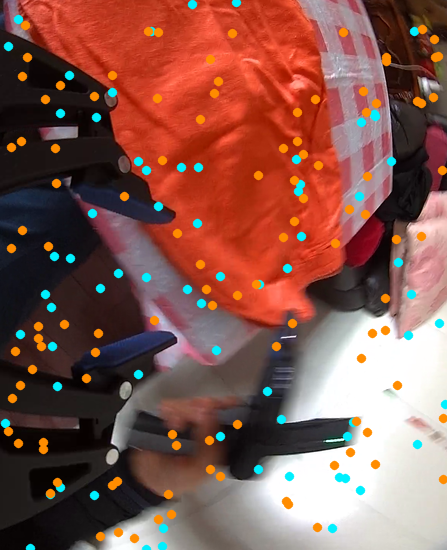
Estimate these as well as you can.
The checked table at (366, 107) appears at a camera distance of 28 cm.
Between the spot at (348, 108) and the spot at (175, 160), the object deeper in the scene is the spot at (348, 108).
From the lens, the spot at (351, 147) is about 29 cm away.
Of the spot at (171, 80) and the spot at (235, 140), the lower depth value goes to the spot at (171, 80).
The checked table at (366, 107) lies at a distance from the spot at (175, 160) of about 37 cm.
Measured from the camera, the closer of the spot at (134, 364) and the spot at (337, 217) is the spot at (134, 364).
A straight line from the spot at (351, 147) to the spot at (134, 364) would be 40 cm long.
